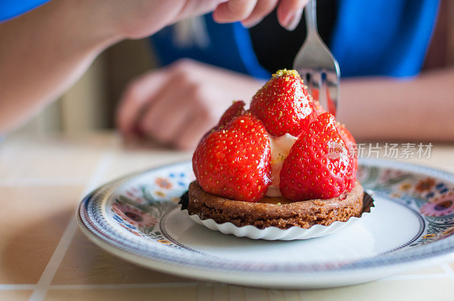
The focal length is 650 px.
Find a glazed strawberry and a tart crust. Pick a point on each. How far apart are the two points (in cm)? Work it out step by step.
Glazed strawberry: pixel (318, 163), depth: about 29.5 cm
Tart crust: pixel (274, 210), depth: about 29.3 cm
Gap in the image plane: about 2.9 cm
Depth gap = 29.5 - 29.3 = 0.2 cm
Total distance = sqrt(gap in the image plane^2 + depth gap^2) = sqrt(2.9^2 + 0.2^2) = 2.9 cm
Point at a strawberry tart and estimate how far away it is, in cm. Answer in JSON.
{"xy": [276, 162], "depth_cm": 31.1}
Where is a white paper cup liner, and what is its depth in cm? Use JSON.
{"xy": [284, 233], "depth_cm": 28.8}
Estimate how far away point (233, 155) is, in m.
0.297
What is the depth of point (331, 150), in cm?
29.9
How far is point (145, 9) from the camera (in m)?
0.384
